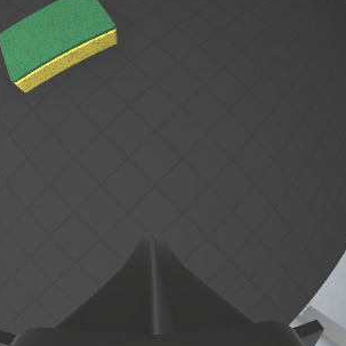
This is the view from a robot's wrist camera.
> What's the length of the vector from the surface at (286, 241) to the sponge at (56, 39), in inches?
12.6
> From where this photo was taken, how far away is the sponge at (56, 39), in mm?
170
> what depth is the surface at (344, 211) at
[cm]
24.6
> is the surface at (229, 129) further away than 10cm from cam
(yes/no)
yes
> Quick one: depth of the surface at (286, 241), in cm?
22.9
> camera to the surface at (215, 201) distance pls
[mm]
218
